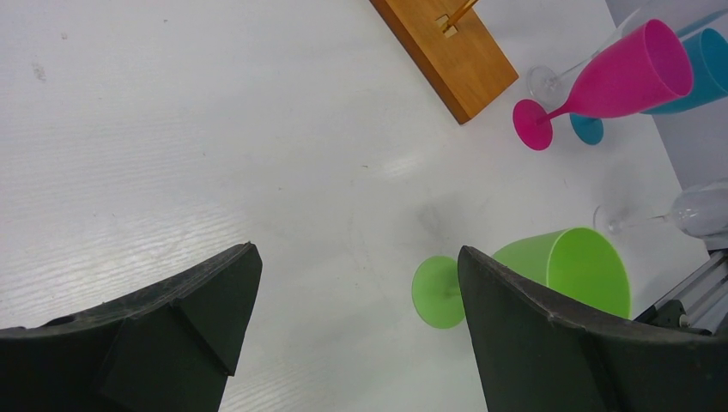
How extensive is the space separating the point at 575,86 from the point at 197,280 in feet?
1.54

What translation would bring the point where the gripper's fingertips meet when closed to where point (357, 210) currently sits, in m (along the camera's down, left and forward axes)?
(-0.016, 0.007, 0.219)

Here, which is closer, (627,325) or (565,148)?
(627,325)

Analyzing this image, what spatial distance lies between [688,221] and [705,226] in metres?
0.02

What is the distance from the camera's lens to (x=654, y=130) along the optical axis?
0.66 meters

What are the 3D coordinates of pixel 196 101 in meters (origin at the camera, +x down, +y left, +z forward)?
(-0.095, 0.151, 0.323)

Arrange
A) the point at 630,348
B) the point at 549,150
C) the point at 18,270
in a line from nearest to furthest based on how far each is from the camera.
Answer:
1. the point at 630,348
2. the point at 18,270
3. the point at 549,150

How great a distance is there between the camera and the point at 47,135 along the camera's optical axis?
0.890 ft

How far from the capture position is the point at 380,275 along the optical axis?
366mm

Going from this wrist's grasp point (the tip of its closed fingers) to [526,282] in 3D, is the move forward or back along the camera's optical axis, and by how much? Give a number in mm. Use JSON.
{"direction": "back", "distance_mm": 50}

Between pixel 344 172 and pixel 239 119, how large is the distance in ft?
0.36

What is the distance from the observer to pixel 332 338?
332 mm

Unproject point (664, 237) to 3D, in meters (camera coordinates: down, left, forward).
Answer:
(0.044, -0.481, 0.601)

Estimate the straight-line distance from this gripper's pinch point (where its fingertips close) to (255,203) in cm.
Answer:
20.2

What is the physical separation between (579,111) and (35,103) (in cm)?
52.6

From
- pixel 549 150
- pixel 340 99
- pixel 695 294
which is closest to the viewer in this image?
pixel 340 99

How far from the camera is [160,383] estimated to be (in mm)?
81

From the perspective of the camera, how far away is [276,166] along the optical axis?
1.122ft

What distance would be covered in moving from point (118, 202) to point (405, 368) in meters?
0.29

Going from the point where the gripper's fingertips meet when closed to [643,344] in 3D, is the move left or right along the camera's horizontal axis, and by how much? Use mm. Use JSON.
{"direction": "right", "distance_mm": 40}

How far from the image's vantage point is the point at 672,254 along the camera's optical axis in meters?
0.60

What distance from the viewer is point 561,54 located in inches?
22.81

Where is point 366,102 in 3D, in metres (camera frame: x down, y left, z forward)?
(-0.116, 0.003, 0.399)

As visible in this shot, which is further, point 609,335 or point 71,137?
point 71,137

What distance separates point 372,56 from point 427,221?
0.20 metres

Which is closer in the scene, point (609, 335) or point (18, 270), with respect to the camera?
point (609, 335)

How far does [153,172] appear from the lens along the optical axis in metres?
0.30
